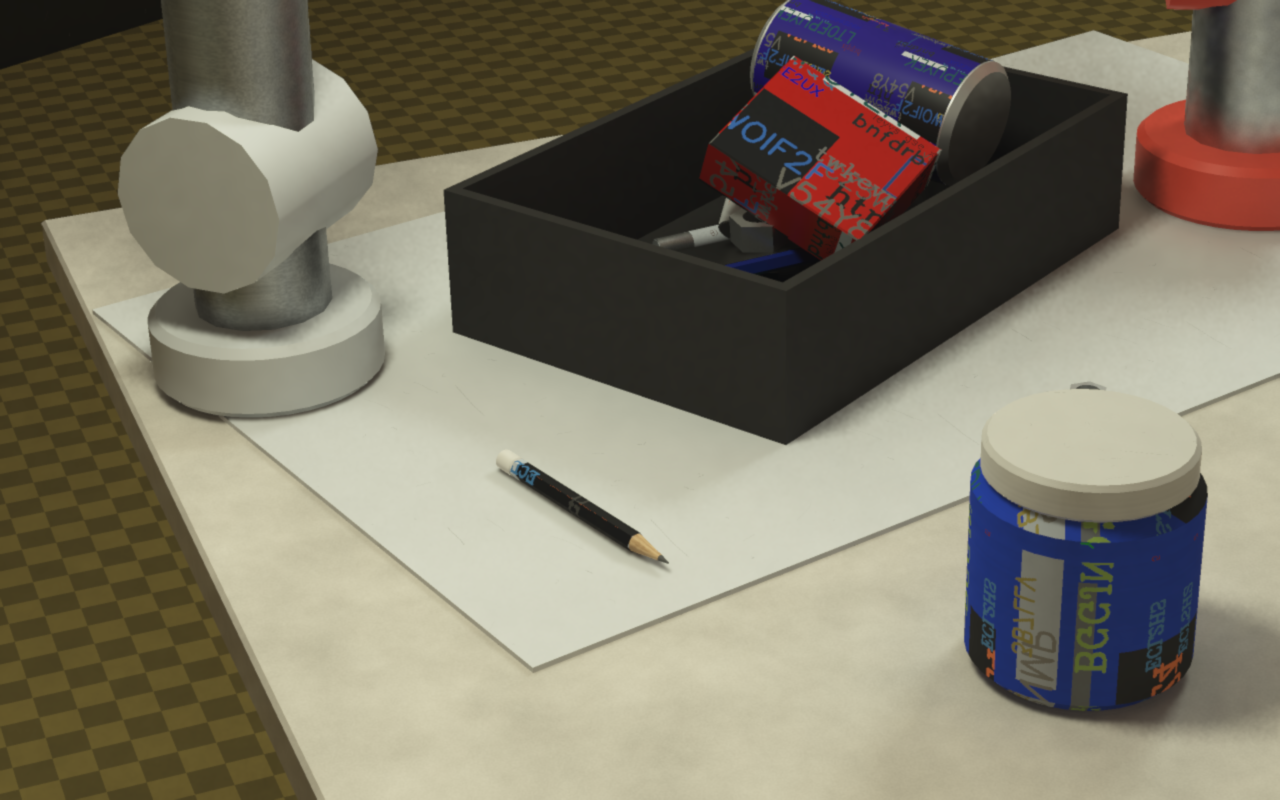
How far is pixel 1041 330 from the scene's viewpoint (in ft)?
3.904

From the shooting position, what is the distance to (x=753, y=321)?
3.531 ft

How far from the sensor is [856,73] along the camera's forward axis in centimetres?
123.8

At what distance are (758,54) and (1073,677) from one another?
1.563 feet

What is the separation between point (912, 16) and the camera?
400.0 cm

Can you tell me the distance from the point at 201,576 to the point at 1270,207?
59.3cm

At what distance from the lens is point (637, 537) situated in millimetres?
1007

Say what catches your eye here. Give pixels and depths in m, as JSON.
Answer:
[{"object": "box", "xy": [817, 161], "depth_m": 1.157}, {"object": "pencil", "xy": [576, 505], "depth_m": 1.034}]

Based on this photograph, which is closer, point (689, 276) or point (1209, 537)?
point (1209, 537)

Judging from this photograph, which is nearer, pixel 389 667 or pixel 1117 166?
pixel 389 667

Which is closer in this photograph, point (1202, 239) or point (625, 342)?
point (625, 342)

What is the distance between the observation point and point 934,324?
3.834 feet

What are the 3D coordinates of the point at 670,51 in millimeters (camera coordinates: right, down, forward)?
(48, -548, 3876)

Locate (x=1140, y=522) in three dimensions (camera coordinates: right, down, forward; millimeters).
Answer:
(177, 43, 870)

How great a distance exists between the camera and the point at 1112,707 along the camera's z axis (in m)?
0.903

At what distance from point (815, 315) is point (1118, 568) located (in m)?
0.249

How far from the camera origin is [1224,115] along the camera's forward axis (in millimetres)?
1291

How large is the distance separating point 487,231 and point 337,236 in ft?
0.602
